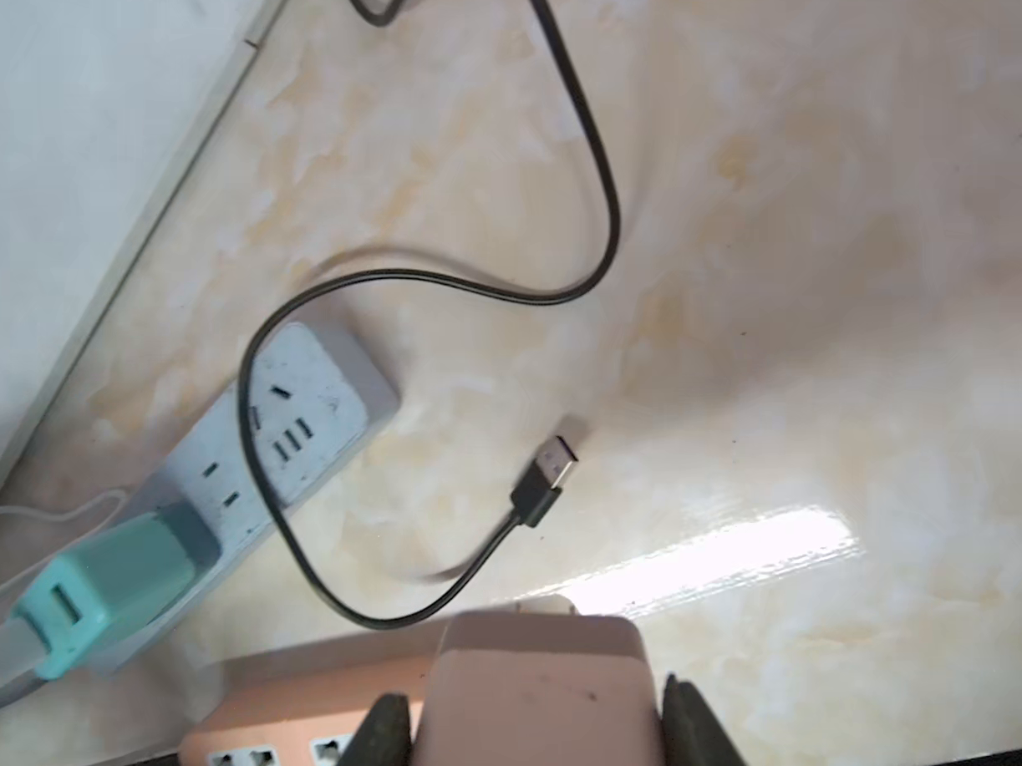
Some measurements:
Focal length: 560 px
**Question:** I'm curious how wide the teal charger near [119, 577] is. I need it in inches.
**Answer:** 1.3 in

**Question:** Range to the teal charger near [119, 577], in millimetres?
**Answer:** 177 mm

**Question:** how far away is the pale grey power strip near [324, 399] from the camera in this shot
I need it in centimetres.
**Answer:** 19.5 cm

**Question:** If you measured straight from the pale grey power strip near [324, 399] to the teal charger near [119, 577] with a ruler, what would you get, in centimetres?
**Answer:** 8.1 cm

